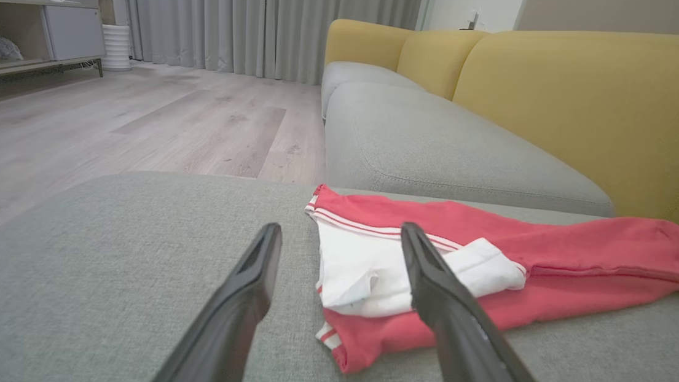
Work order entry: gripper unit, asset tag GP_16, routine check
The spot at (635,154): less than 10 inches from camera?
no

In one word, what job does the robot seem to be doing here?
Folding

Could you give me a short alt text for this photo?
A gripper reaches toward a partly folded red and white garment on a grey cushioned surface.

Looking at this photo, is the garment @ (500,271) farther from the camera than the spot at (265,39)?
no

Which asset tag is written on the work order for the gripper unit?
The asset tag on the work order is GP_16.

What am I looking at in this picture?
Two dark gripper fingers are held over a red and white piece of clothing on a grey seat, with a yellow-backed sofa, a wood-look floor and grey curtains beyond.

